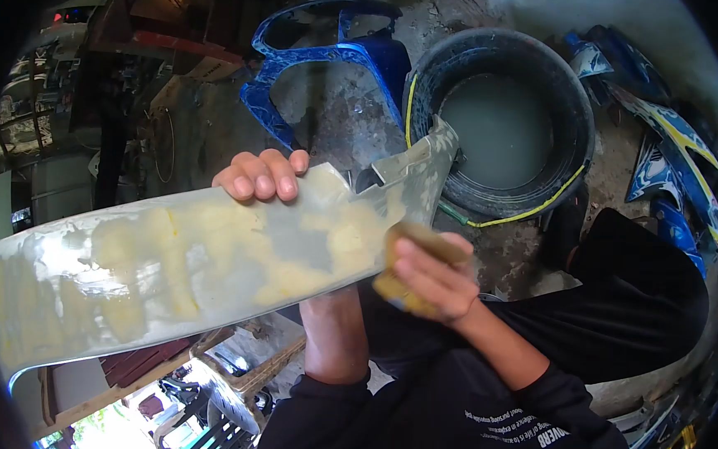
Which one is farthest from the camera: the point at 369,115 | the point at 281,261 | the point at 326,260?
the point at 369,115

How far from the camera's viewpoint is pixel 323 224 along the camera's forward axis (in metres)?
0.179

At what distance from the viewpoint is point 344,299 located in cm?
20.2

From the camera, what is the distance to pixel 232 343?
4.194 feet

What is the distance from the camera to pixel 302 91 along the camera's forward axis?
0.761 m

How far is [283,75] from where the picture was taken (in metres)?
0.798

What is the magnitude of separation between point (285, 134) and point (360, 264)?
23.20 inches

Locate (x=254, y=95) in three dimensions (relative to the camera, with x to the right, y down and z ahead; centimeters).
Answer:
(-26.1, -32.3, 53.9)

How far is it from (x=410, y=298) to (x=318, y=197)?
0.116 m

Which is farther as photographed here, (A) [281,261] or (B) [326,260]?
(B) [326,260]

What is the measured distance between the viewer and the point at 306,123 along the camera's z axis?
0.786 meters

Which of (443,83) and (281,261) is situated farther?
(443,83)

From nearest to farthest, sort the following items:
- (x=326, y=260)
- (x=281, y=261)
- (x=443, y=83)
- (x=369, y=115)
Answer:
1. (x=281, y=261)
2. (x=326, y=260)
3. (x=443, y=83)
4. (x=369, y=115)

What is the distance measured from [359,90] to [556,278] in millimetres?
772

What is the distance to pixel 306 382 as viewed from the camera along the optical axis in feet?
0.974

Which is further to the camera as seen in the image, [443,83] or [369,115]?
[369,115]

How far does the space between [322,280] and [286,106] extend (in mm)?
828

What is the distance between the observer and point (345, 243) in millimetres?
184

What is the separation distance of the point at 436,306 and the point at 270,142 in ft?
2.769

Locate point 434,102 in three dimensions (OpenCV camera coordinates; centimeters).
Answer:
(14.9, -24.5, 45.3)

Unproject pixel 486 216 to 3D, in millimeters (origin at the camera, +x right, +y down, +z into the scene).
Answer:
(199, -14, 365)

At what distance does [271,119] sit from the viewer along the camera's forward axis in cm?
61.2

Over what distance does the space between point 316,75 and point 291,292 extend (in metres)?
0.796
